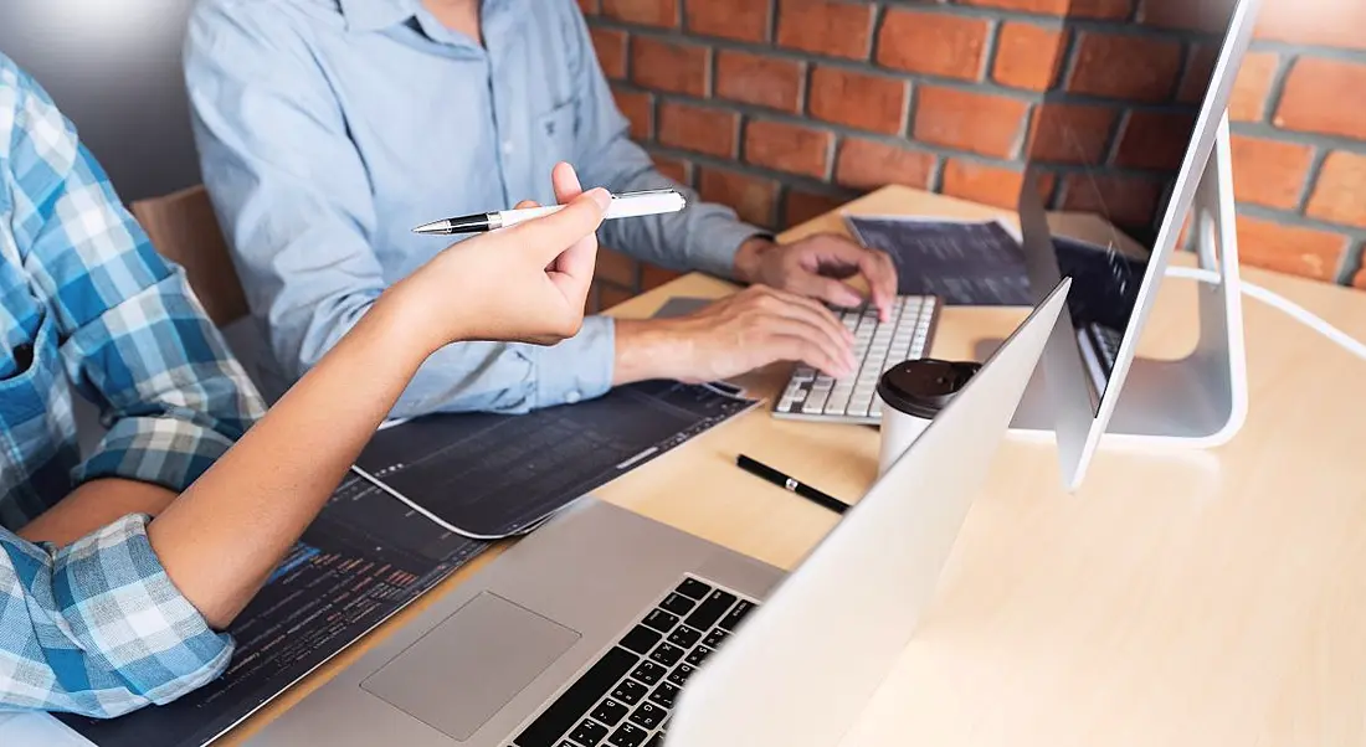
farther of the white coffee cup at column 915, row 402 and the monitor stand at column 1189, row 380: monitor stand
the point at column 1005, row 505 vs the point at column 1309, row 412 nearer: point at column 1005, row 505
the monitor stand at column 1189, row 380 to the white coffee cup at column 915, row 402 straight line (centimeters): 31.4
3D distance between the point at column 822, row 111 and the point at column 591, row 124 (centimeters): 27.7
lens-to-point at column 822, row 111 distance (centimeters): 147.3
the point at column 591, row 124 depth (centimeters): 138.0
